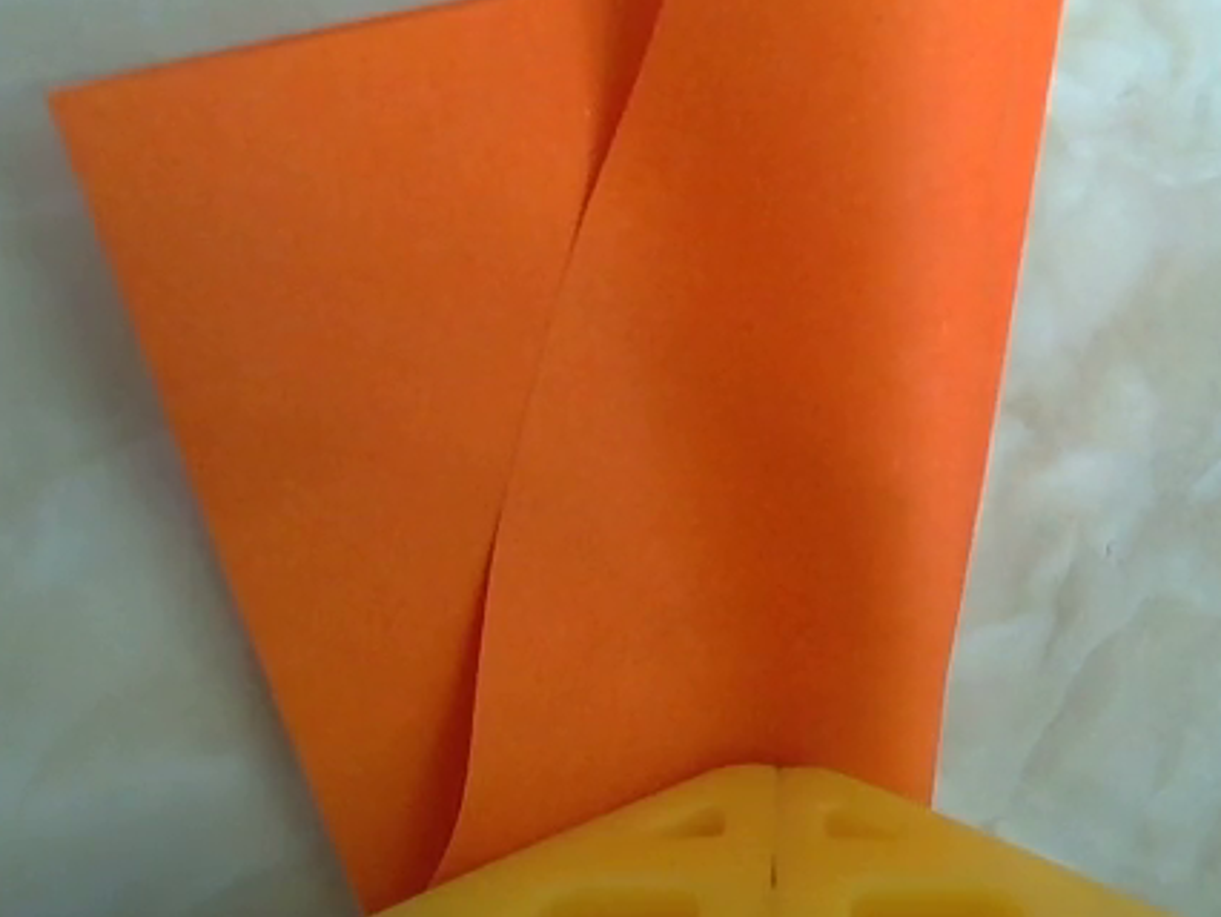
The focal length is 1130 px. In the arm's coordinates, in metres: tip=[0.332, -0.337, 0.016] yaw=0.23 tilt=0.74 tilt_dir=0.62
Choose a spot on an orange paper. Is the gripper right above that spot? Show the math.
Orange paper: pixel (568, 308)
Spot straight below the gripper: (758, 812)
Offset right in the picture ≈ -0.020 m
Offset up in the picture ≈ 0.044 m
Picture right, in the arm's axes = (cos(yaw), sin(yaw)) = (cos(0.23), sin(0.23)) = (0.974, 0.228)
Picture up, in the arm's axes = (-sin(yaw), cos(yaw)) = (-0.228, 0.974)
Move = offset right × picture right + offset up × picture up = -0.020 × (0.974, 0.228) + 0.044 × (-0.228, 0.974) = (-0.030, 0.038) m
New position = tip + move = (0.332, -0.337) + (-0.030, 0.038) = (0.302, -0.299) m
Distance to move = √((-0.030)² + 0.038²) = 0.048 m
Lined up (within 0.02 m)? 0.048 ≥ 0.02, so no
